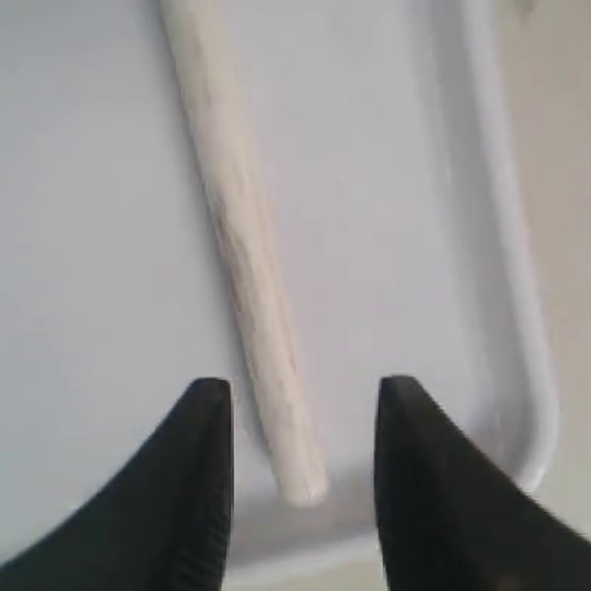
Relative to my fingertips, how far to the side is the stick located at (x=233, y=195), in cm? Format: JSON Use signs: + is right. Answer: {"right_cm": -1.8}
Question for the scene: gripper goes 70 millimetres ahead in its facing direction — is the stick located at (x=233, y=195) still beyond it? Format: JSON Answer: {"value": true}
